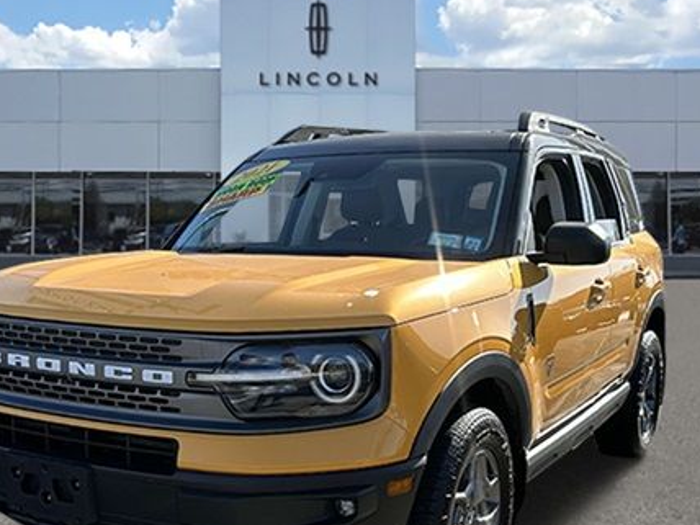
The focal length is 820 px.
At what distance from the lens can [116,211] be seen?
25678 millimetres

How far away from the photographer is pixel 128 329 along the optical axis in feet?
9.07

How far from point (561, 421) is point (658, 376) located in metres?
2.40

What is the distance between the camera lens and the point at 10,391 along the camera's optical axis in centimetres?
305

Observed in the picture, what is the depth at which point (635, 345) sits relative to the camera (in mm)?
5511

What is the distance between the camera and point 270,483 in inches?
100

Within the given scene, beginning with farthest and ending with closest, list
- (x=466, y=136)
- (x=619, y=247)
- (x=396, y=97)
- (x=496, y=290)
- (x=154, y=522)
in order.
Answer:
(x=396, y=97) → (x=619, y=247) → (x=466, y=136) → (x=496, y=290) → (x=154, y=522)

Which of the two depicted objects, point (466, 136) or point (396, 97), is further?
point (396, 97)

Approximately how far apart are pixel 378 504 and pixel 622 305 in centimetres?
294

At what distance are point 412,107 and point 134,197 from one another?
9081 millimetres

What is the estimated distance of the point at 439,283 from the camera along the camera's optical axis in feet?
9.95

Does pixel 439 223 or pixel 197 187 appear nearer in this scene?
pixel 439 223

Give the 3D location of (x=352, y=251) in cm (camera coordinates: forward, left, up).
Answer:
(374, -1, 5)

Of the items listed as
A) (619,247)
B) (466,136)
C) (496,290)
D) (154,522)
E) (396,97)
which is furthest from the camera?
(396,97)

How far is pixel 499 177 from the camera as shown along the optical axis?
390 centimetres

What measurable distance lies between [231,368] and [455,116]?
22879 millimetres

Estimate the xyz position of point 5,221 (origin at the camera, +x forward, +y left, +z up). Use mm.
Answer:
(25716, 11043, 1318)

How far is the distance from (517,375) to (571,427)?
3.03 ft

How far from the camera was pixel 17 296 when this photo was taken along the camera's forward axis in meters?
3.12

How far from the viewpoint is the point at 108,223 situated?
2567cm

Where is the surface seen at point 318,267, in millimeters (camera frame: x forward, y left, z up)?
(3261, 128, -20)

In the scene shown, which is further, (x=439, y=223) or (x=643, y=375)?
(x=643, y=375)

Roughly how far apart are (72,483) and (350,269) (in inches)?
51.0
